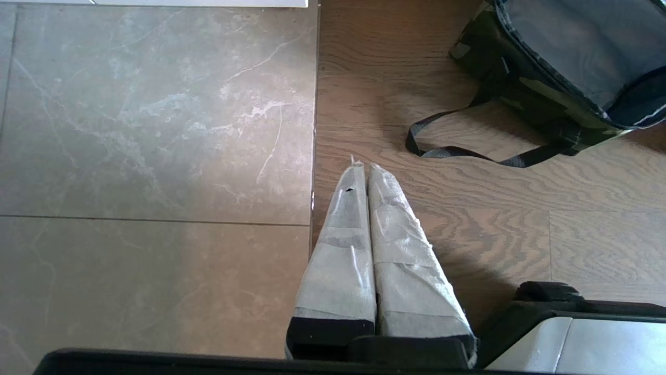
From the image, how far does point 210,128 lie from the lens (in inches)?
25.37

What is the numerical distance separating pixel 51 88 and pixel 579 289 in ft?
3.554

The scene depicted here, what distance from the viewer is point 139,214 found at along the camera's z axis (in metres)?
0.626

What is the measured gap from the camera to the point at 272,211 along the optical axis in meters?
0.626

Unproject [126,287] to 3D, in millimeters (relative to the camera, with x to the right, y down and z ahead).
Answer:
(-391, 177, 616)

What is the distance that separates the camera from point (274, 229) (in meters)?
0.622

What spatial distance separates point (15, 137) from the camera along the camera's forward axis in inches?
25.78

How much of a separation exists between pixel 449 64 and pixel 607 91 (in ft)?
0.971

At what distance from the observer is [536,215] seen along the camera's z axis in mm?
626

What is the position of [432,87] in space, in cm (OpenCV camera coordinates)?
(18.6, -20.5, 65.4)

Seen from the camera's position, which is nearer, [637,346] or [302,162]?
[637,346]

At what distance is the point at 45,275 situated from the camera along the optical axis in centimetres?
62.9

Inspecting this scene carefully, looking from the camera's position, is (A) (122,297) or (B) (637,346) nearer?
(B) (637,346)

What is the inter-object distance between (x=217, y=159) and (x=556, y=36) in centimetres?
69.3

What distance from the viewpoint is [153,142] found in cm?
64.1

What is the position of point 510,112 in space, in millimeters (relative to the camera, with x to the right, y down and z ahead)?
(332, -154, 644)

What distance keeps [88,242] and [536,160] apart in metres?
0.819

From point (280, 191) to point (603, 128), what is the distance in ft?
1.718

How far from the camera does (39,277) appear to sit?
24.80 inches

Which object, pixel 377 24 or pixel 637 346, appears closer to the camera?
pixel 637 346

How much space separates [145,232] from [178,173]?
125mm
